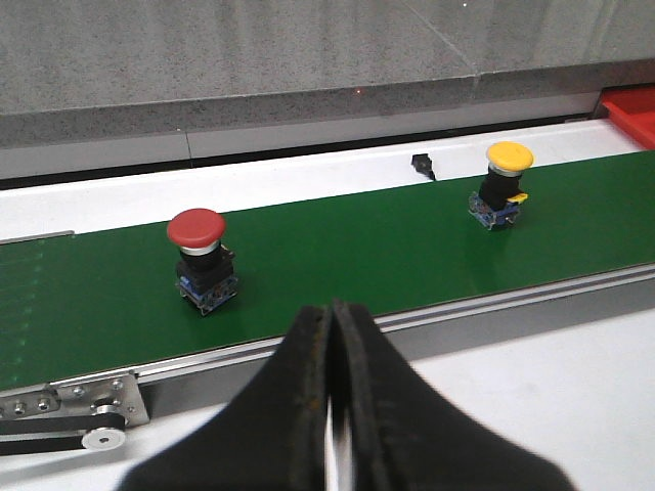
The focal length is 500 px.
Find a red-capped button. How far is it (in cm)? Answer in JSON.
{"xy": [197, 227], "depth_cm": 34.3}
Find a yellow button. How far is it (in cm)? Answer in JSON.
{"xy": [508, 155], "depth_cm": 41.0}
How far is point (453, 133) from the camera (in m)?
0.71
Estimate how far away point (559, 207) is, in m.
0.48
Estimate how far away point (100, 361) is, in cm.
34.8
